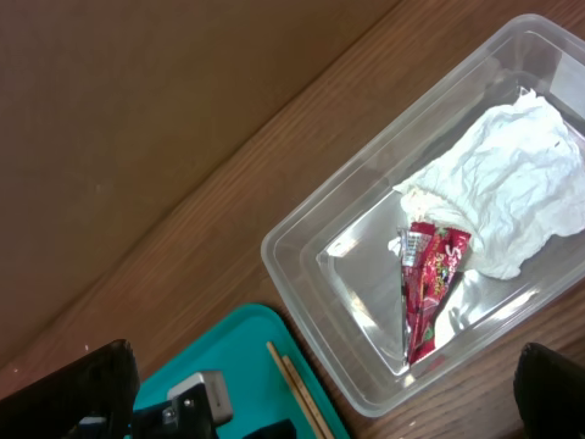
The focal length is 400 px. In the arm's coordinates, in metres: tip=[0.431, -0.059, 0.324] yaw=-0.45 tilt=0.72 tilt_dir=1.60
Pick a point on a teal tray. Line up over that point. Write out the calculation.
Teal tray: at (228, 351)
Going straight down, the gripper lands at: (450, 314)
Offset right in the image ≈ -0.265 m
Offset up in the image ≈ -0.050 m
Image right, in the arm's axes = (cos(yaw), sin(yaw)) = (cos(-0.45), sin(-0.45)) = (0.900, -0.435)
Image up, in the arm's axes = (-sin(yaw), cos(yaw)) = (0.435, 0.900)
Move = offset right · image right + offset up · image up = -0.265 · (0.900, -0.435) + (-0.050) · (0.435, 0.900) = (-0.260, 0.070) m
Target = tip + move = (0.431, -0.059) + (-0.260, 0.070) = (0.171, 0.011) m
Length of the move = √((-0.260)² + 0.070²) = 0.269 m
Lined up to begin with (within 0.02 m)? 0.269 ≥ 0.02, so no
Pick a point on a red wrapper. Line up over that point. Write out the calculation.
Red wrapper: at (434, 245)
Going straight down, the gripper lands at: (450, 314)
Offset right in the image ≈ -0.006 m
Offset up in the image ≈ 0.063 m
Image right, in the arm's axes = (cos(yaw), sin(yaw)) = (cos(-0.45), sin(-0.45)) = (0.900, -0.435)
Image up, in the arm's axes = (-sin(yaw), cos(yaw)) = (0.435, 0.900)
Move = offset right · image right + offset up · image up = -0.006 · (0.900, -0.435) + 0.063 · (0.435, 0.900) = (0.022, 0.059) m
Target = tip + move = (0.431, -0.059) + (0.022, 0.059) = (0.453, 0.000) m
Length of the move = √(0.022² + 0.059²) = 0.063 m
Lined up to begin with (within 0.02 m)? 0.063 ≥ 0.02, so no
